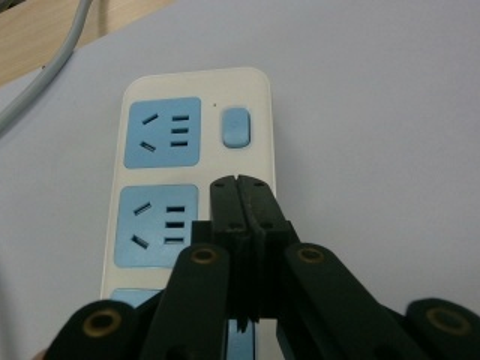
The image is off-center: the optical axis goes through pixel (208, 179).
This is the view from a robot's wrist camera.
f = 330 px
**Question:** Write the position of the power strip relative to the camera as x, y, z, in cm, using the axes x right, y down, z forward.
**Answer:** (-0.5, -1.8, 14.2)

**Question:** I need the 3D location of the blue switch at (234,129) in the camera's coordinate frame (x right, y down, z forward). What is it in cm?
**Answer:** (1.1, -2.1, 13.9)

